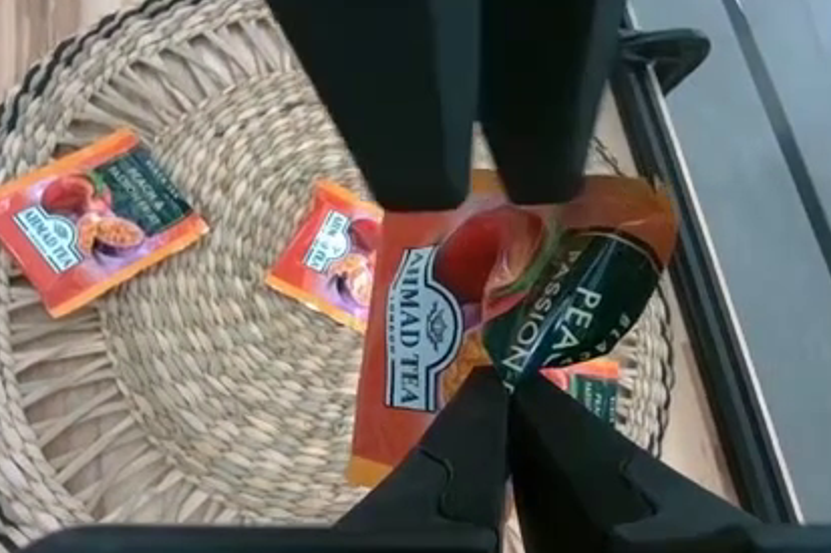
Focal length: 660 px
What's the minimum gripper opening that fits around the orange tea sachet at (x=89, y=220)?
Answer:
~7.3 cm
